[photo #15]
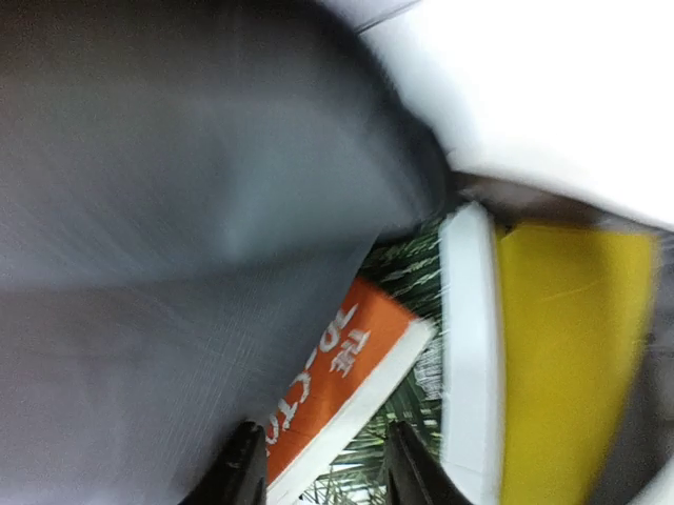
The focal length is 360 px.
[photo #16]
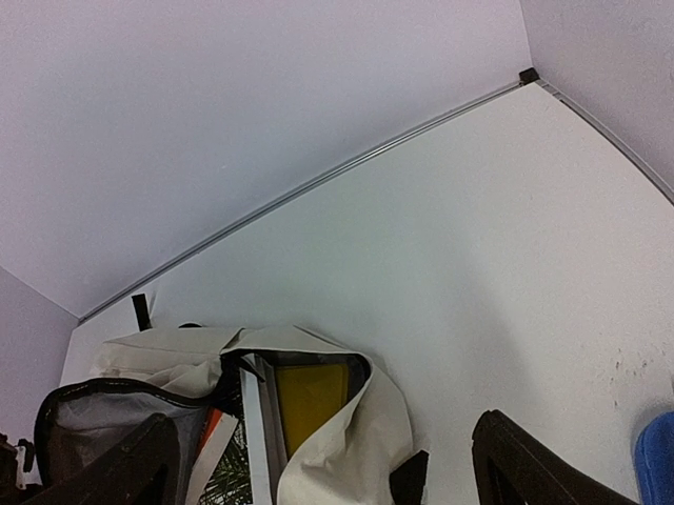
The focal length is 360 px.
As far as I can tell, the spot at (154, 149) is 51.3 centimetres from the camera.
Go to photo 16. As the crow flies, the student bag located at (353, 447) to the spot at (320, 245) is 28.1 centimetres.
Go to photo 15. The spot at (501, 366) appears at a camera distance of 14.5 centimetres.
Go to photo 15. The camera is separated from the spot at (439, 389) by 13.7 centimetres.
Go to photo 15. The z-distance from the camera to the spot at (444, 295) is 15.2 centimetres.
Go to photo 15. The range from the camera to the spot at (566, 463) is 12.4 centimetres.
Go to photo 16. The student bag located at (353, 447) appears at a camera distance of 24.6 centimetres.
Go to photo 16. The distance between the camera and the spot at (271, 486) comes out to 25.7 centimetres.
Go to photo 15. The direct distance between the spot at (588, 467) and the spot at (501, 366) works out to 7.0 centimetres.
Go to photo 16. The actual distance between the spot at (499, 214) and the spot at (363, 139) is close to 26.8 centimetres.
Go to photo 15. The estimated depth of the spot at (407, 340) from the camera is 13.9 centimetres.
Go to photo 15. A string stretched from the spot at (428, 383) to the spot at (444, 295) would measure 3.9 centimetres.
